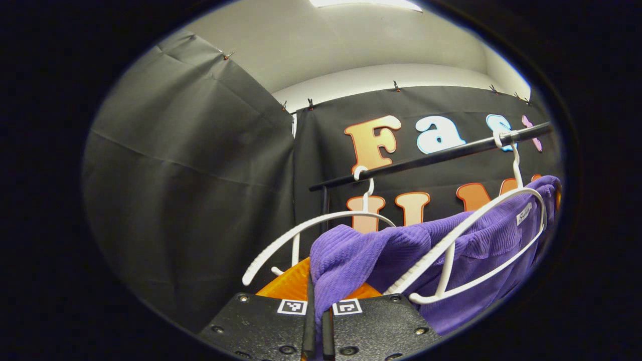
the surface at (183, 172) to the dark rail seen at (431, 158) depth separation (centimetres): 14.1
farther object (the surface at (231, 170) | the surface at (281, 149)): surface at (281, 149)
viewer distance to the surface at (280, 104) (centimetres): 84.3
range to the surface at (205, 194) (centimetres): 37.9
